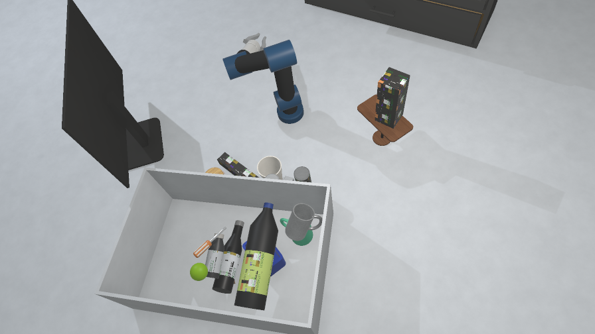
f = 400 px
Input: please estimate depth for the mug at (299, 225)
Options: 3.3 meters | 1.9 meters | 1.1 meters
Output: 1.1 meters
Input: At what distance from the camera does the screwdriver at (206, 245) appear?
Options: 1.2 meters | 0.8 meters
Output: 1.2 meters
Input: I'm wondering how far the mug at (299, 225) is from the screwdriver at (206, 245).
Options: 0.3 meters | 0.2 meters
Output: 0.3 meters
